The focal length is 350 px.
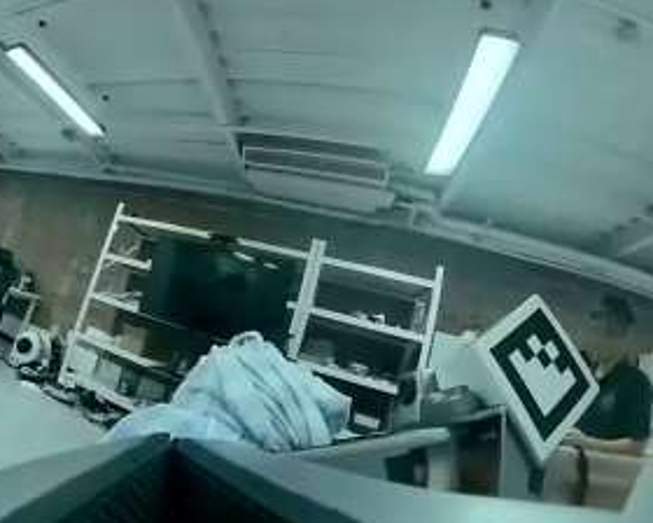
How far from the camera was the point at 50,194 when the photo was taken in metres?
3.676

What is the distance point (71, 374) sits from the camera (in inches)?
102.92

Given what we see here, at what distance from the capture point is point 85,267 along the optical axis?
3.480 m

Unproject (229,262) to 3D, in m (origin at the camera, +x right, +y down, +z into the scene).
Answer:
(-0.805, 0.008, 2.954)

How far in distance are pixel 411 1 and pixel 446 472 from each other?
91.57 inches

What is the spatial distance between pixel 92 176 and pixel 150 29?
251.9 centimetres

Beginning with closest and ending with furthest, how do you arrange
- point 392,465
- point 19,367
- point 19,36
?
point 392,465 < point 19,36 < point 19,367

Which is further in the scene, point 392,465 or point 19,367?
point 19,367

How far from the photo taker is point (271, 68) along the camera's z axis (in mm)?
2475

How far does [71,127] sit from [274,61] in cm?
228.5

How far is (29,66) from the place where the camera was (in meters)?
1.841

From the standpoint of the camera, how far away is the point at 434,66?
7.522 feet

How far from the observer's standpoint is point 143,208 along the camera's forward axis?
12.363 feet

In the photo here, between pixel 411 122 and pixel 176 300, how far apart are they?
7.932 feet

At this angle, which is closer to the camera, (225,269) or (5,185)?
(225,269)

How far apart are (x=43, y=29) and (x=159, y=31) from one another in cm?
107.5

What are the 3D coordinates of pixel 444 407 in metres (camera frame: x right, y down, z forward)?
(0.063, 0.071, 0.183)

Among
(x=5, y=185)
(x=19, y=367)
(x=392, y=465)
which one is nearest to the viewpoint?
(x=392, y=465)

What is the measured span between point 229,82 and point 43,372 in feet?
10.390

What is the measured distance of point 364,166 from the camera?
127.29 inches

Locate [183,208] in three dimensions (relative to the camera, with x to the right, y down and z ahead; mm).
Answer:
(-1597, -625, 3803)

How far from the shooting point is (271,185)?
11.845 feet

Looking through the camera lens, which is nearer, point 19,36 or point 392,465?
point 392,465
